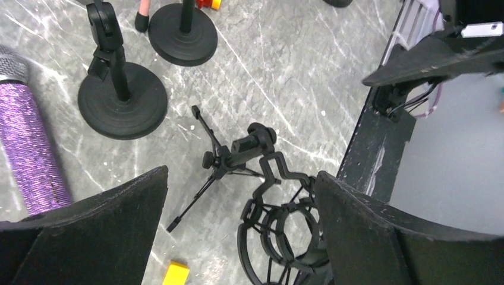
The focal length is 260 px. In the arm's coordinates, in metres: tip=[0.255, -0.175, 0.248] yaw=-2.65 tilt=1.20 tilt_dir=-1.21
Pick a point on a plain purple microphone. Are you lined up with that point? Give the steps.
Plain purple microphone: pixel (46, 197)
Where the gripper would land if lowered vertically: (193, 201)
Offset right in the image ≈ -0.165 m
Offset up in the image ≈ -0.003 m
Image right, in the arm's axes = (cos(yaw), sin(yaw)) = (cos(-2.65), sin(-2.65)) = (-0.882, -0.472)
Image up, in the arm's axes = (-sin(yaw), cos(yaw)) = (0.472, -0.882)
Move = offset right · image right + offset up · image up = -0.165 · (-0.882, -0.472) + (-0.003) · (0.472, -0.882) = (0.144, 0.081) m
Target = tip + move = (0.255, -0.175) + (0.144, 0.081) = (0.399, -0.094) m
Length of the move = √(0.144² + 0.081²) = 0.165 m
Lined up (within 0.02 m)? 0.165 ≥ 0.02, so no
